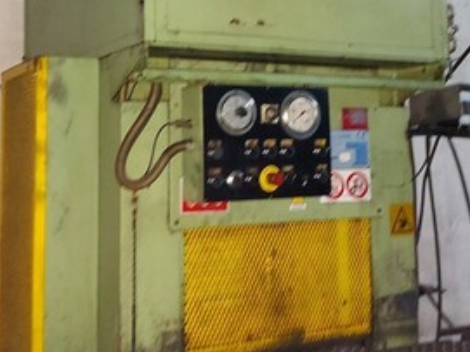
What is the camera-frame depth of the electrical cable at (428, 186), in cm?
212.2
